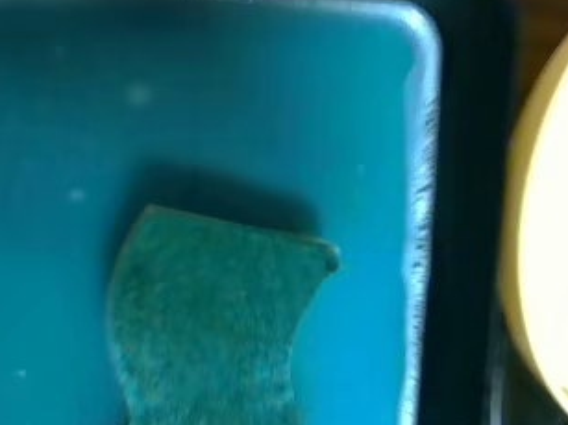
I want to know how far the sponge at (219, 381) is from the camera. About 19.0 cm from the camera.
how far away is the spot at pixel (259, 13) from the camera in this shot Looks like 21.5 cm.
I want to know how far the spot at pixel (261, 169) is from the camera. Roughly 21.7 cm.
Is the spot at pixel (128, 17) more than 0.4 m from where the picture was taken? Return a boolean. False
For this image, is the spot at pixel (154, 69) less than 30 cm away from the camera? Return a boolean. True
